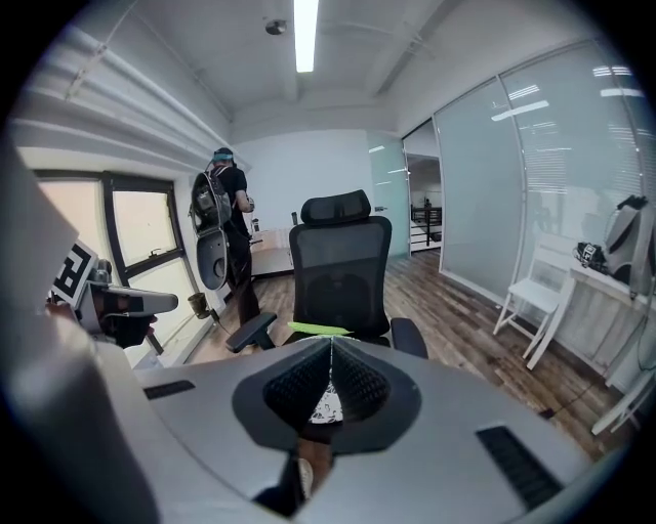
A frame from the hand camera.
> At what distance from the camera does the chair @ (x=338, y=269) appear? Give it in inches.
29.0
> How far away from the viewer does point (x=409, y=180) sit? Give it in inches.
99.5
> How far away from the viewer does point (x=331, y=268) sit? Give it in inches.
29.4
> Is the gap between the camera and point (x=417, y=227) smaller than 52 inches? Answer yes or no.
No.
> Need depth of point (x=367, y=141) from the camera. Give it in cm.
226.7
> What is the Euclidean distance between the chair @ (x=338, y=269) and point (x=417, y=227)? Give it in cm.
310.5
